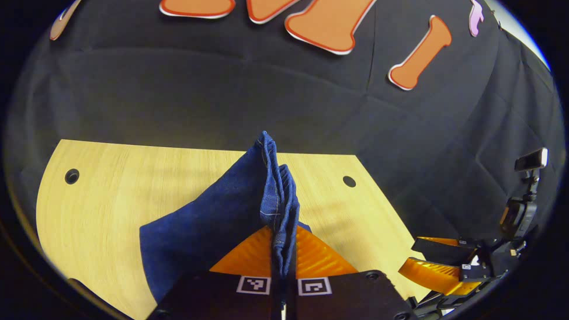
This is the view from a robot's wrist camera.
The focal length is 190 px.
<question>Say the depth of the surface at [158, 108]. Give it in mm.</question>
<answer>327 mm</answer>
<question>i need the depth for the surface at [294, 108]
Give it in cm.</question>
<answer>43 cm</answer>
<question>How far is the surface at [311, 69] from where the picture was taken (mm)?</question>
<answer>331 mm</answer>
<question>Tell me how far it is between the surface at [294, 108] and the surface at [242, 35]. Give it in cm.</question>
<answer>23 cm</answer>
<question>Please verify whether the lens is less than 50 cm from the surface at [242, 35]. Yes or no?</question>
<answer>yes</answer>
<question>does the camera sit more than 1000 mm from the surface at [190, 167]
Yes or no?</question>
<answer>no</answer>
